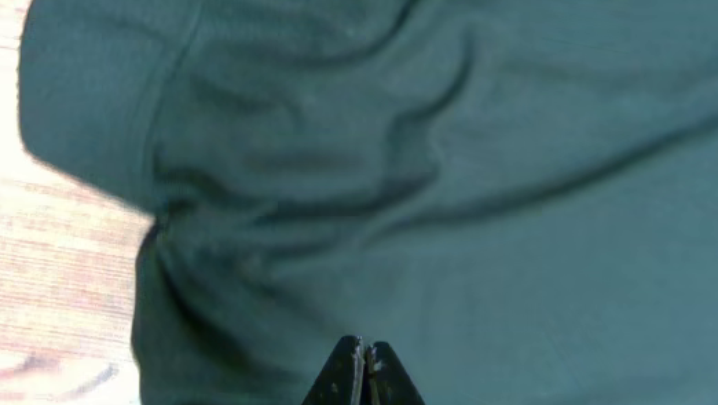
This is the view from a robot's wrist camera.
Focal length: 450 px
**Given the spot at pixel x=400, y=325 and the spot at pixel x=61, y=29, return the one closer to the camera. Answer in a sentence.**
The spot at pixel x=61, y=29 is closer to the camera.

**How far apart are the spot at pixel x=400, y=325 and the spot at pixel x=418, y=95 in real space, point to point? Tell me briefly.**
Estimated: 0.129 m.

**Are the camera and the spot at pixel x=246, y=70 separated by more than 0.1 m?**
Yes.

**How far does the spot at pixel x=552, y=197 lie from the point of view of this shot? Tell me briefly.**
0.257 m or so.

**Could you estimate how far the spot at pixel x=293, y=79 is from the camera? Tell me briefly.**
Estimated at 0.228 m.

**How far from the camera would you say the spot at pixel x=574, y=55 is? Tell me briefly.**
Close to 0.246 m.

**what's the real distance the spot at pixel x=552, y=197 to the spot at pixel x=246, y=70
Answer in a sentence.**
The distance is about 0.183 m.

